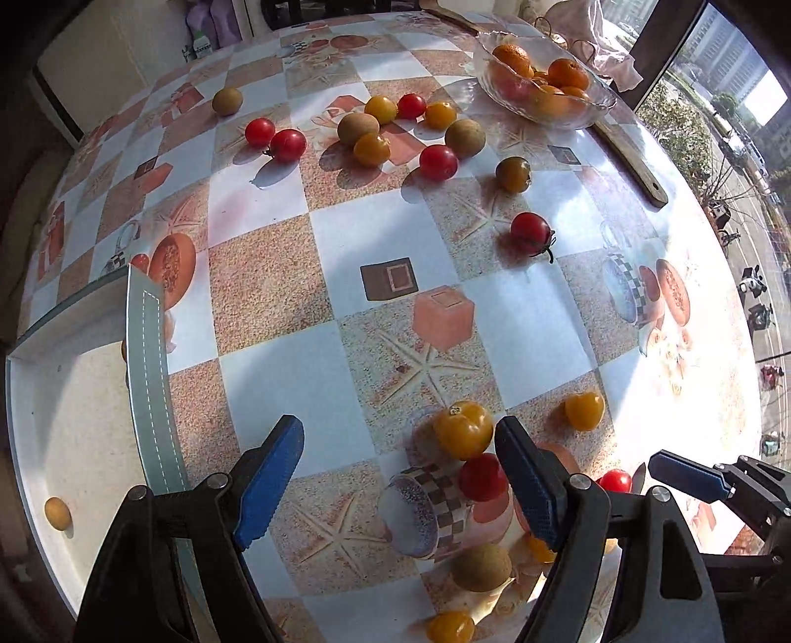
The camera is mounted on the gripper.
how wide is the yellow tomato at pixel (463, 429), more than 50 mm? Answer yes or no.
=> no
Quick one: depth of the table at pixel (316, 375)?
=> That's 135 mm.
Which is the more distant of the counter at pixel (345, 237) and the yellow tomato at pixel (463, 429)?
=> That would be the counter.
